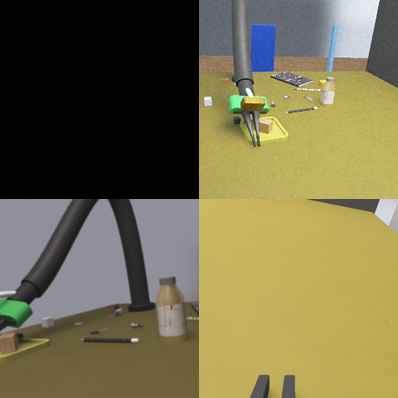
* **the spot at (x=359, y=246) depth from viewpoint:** 361 mm
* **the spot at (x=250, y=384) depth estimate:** 106 mm
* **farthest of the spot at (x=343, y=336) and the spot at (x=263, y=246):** the spot at (x=263, y=246)
